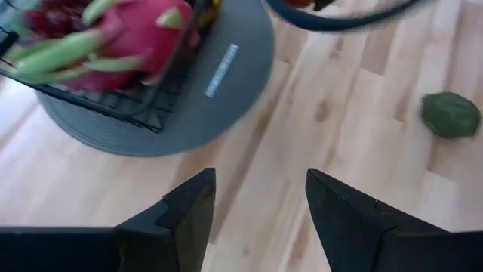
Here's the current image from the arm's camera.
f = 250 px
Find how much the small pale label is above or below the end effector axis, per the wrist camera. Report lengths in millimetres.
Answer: Up: 28 mm
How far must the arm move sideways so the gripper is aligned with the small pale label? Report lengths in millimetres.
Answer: Left: 41 mm
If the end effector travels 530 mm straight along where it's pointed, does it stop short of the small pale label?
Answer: No
